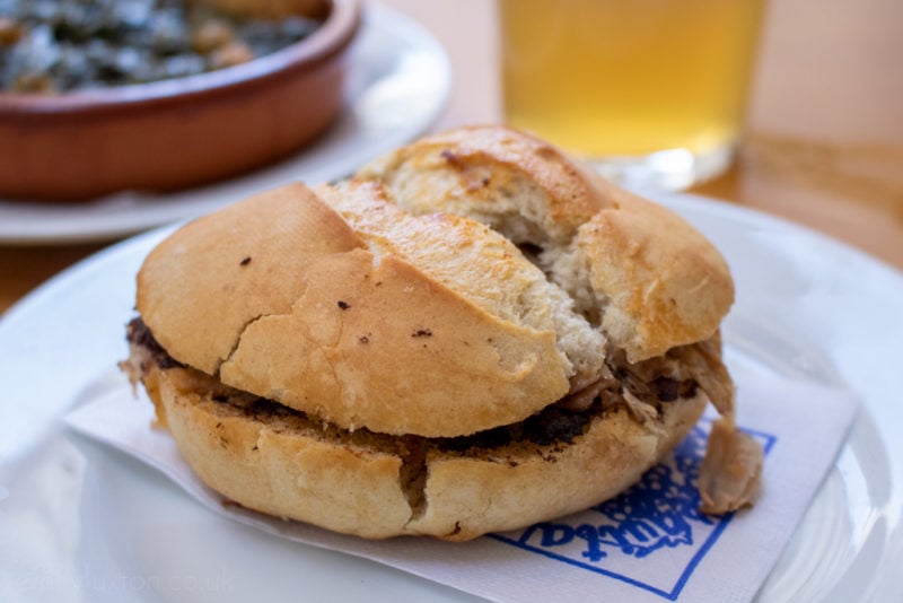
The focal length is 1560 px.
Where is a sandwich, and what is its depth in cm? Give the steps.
Location: (441, 342)
Edges: (130, 347), (717, 342)
Span in the image = sqrt((717 - 130)^2 + (347 - 342)^2) = 587 px
Real span ≈ 11.3 cm
Distance from the camera = focal length * real span / span in the image = 1560 * 11.3 / 587 = 30.0 cm
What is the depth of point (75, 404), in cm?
34.1
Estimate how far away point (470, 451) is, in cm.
29.3
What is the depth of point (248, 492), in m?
0.30
